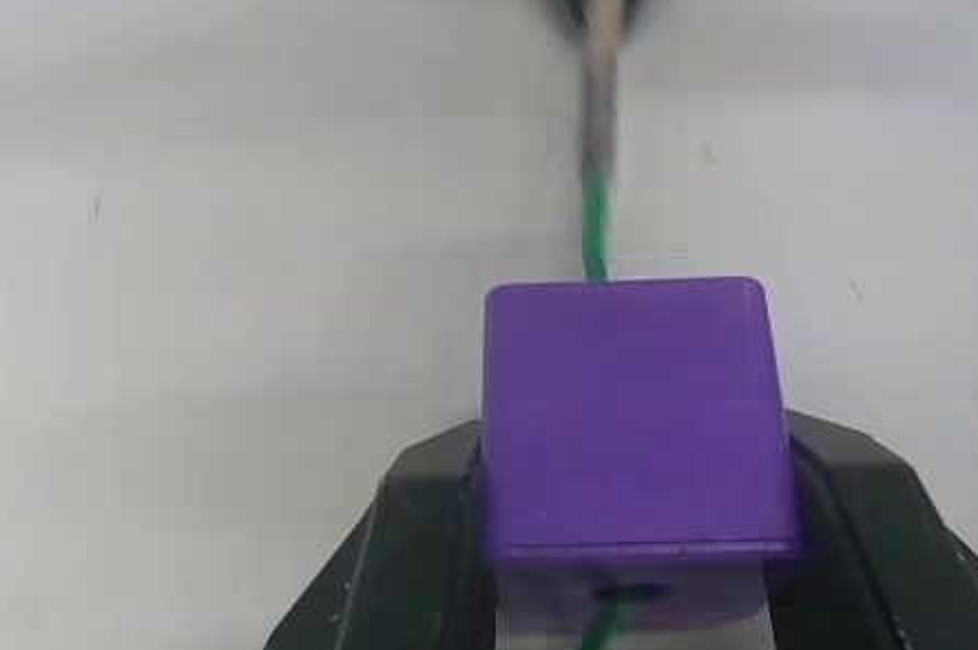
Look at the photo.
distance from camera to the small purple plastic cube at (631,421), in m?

0.081 m

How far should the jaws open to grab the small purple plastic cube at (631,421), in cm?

2.8 cm

